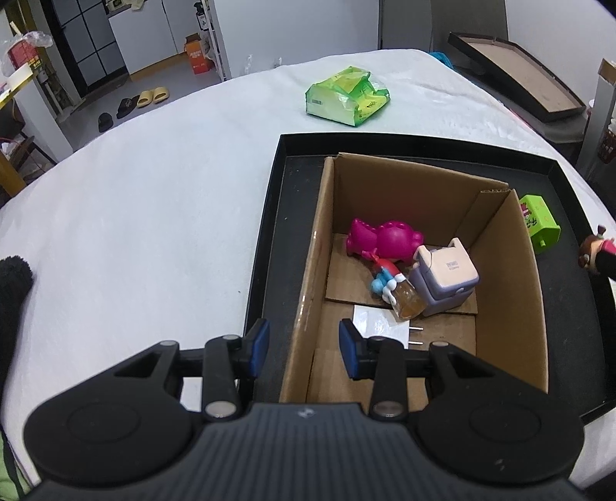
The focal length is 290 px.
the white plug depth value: 21 centimetres.
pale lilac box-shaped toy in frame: Yep.
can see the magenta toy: Yep.
